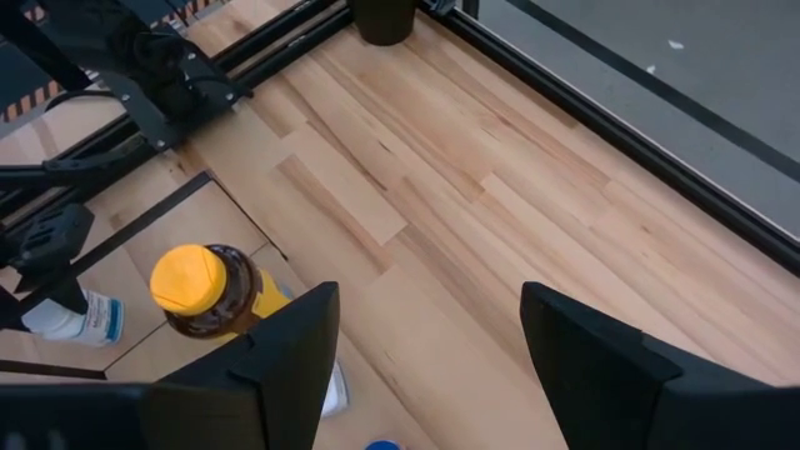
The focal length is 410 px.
Would the hand remain short of the cap @ [190, 275] following a 14 inches forward move along its axis?
a: No
b: Yes
a

Should the TCP slide left or right to align with the cap @ [190, 275]?
a: right
b: left
b

